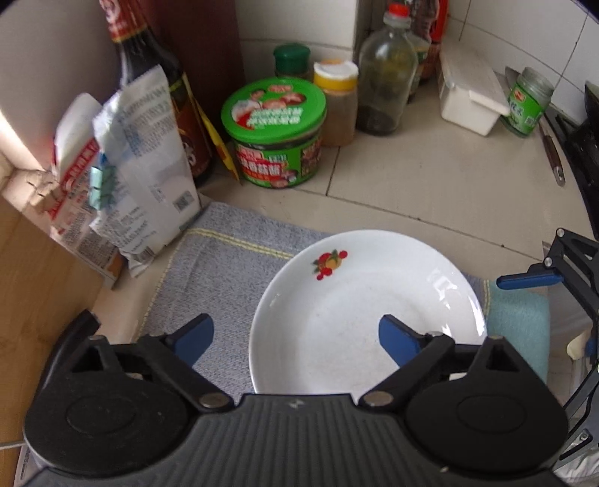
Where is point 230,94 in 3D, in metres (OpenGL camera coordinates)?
(-0.078, 0.187, -0.288)

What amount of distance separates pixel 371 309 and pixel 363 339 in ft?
0.09

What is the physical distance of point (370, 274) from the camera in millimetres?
231

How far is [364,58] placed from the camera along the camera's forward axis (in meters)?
0.25

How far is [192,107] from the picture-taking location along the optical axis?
225 millimetres

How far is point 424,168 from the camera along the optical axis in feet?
1.02

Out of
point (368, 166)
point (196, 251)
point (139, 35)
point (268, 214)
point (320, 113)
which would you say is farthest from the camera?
point (368, 166)

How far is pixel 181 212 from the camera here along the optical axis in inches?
9.71

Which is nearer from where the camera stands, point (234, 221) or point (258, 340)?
point (258, 340)

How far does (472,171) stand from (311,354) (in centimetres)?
31.3

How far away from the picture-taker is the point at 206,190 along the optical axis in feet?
0.99

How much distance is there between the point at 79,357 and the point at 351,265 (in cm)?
20.1

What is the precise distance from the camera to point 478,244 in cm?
26.1

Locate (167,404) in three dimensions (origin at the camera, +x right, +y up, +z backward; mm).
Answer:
(-31, -37, -54)

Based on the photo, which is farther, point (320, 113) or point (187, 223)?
point (187, 223)

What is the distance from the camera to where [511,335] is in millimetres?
213

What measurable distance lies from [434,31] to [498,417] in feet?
1.63

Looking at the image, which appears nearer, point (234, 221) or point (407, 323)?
point (407, 323)

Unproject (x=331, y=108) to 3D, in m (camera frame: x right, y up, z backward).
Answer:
(0.038, 0.157, -0.276)

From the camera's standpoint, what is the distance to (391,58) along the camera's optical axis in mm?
235

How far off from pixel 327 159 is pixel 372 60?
131 millimetres

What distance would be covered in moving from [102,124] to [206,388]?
0.20 meters

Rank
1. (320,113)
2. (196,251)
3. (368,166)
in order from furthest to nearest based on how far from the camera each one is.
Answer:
(368,166) > (196,251) > (320,113)
